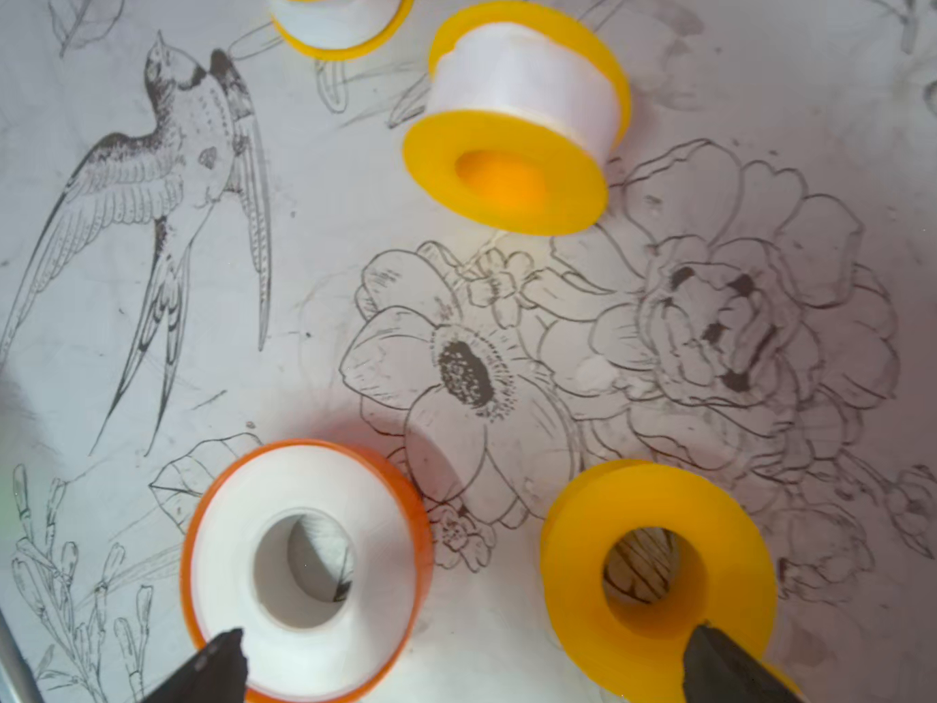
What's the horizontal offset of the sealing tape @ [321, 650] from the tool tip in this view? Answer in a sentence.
The side offset from the fingertips to the sealing tape @ [321, 650] works out to 4.2 cm left.
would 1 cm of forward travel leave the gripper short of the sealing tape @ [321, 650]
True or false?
true
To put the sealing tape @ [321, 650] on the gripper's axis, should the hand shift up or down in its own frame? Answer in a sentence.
In the end effector's frame, pointing straight at the sealing tape @ [321, 650] requires the gripper to move down.
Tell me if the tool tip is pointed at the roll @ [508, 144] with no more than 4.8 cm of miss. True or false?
false
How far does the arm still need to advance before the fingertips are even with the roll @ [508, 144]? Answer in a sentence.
Looking down the gripper's axis, the fingertips are behind the roll @ [508, 144] by 7.1 cm.
